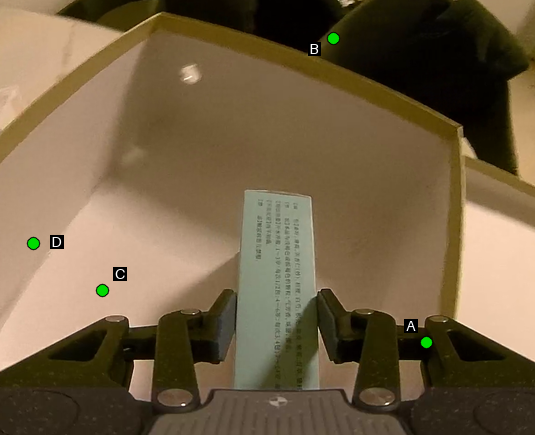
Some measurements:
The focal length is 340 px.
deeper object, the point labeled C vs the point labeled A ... the point labeled C
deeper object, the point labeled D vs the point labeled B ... the point labeled B
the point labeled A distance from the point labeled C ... 0.212 m
